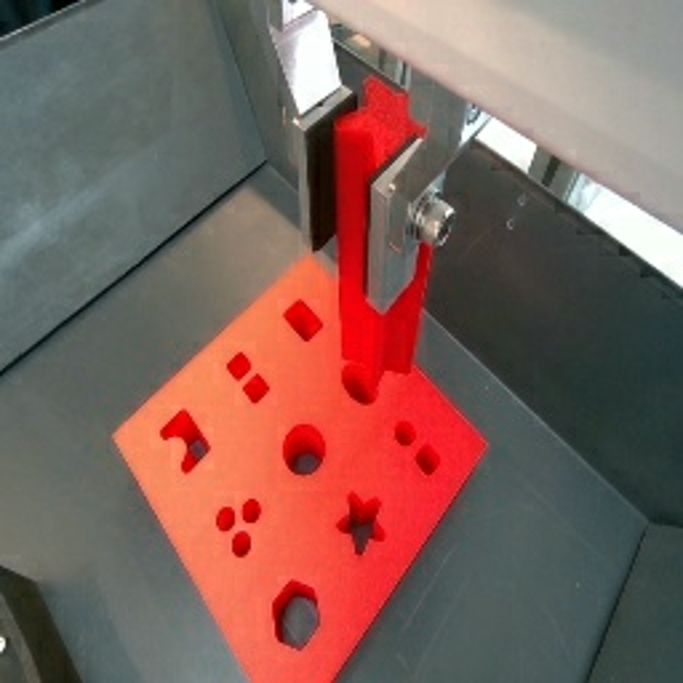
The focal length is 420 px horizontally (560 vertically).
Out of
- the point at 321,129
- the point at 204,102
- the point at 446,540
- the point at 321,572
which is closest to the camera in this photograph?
the point at 321,129

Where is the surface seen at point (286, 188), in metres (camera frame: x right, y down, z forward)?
(-0.064, -0.156, 0.565)

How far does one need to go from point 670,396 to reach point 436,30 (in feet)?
1.15

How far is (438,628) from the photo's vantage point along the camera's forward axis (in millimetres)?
342

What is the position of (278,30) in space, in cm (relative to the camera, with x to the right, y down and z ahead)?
(-1.5, -6.5, 11.4)

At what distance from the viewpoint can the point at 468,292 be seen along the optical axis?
0.42 meters

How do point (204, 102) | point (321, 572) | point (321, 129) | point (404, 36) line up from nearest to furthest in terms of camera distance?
point (404, 36), point (321, 129), point (321, 572), point (204, 102)

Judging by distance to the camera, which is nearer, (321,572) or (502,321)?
(321,572)

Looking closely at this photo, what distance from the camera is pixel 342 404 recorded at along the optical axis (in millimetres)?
373

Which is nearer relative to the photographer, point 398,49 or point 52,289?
point 398,49

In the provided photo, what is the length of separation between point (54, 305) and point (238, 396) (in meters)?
0.24

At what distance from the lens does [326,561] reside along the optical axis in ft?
1.04

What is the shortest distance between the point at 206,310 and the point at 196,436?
131mm

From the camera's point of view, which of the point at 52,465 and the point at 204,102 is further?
the point at 204,102

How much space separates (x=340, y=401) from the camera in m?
0.37

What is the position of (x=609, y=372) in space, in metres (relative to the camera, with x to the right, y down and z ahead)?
(0.231, 0.019, 0.345)

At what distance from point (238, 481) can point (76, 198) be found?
0.32 m

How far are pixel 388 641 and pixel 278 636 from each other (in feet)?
0.30

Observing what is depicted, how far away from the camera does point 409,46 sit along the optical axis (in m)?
0.08

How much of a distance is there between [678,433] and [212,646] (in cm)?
39.3

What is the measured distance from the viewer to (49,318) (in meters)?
0.45

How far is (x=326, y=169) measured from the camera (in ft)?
0.46

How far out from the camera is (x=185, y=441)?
37.9 cm
